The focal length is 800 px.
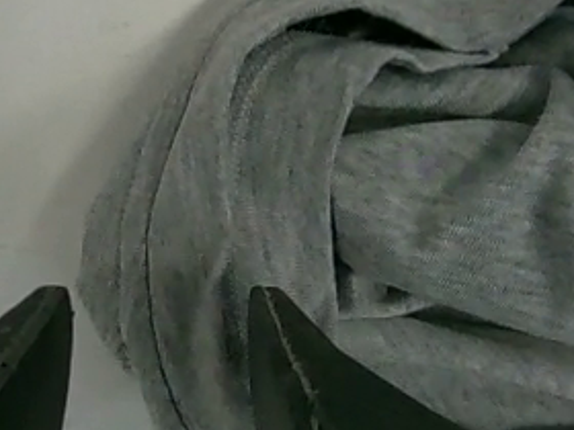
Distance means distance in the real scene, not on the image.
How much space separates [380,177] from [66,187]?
0.076 m

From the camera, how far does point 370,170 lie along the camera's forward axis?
0.153 meters

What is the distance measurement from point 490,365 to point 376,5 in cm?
7.6

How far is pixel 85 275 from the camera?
180mm

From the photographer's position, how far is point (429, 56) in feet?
0.495

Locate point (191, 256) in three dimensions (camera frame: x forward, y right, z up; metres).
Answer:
(0.151, -0.018, -0.008)

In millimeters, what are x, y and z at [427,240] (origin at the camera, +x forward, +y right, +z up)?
(150, 25, -5)

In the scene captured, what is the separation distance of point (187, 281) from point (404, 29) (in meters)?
0.062

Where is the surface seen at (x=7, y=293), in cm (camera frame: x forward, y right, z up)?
(19.1, -6.9, -2.0)

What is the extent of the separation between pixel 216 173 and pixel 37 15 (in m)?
0.059

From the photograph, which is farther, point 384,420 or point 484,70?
point 484,70

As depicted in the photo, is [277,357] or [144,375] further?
[144,375]

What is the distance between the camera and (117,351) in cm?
17.0

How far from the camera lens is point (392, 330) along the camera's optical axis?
0.169 meters

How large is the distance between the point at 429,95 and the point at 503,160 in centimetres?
1.8

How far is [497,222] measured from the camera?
14.9 centimetres

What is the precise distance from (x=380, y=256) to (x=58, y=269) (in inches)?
3.24

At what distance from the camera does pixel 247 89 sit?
0.498 ft

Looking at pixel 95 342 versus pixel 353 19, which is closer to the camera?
pixel 353 19

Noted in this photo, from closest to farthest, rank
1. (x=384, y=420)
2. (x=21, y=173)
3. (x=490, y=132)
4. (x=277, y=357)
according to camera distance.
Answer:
(x=384, y=420), (x=277, y=357), (x=490, y=132), (x=21, y=173)

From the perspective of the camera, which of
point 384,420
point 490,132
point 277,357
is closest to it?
point 384,420

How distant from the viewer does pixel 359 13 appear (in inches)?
6.18

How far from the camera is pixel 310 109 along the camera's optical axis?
14.8 centimetres
